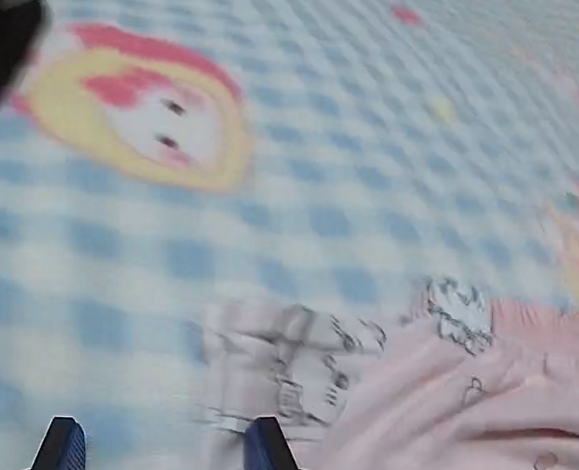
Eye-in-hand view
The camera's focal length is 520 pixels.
> The spot at [344, 104] — depth? Use millimeters.
252 mm
> Depth comparison between the spot at [427, 61] and the spot at [56, 151]: which is farther?
The spot at [427, 61]
> What's the depth of the spot at [95, 125] in this frame? Use millimeters.
179 mm
> I want to know how far the spot at [247, 53] is from the camera. Use millimeters.
259 mm
